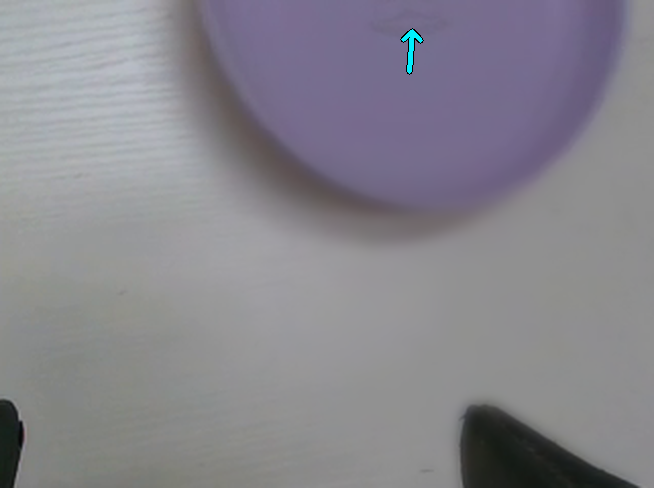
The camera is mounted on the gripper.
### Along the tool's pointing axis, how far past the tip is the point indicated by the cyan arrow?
Around 259 mm

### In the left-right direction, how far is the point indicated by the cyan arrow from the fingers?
Right 72 mm

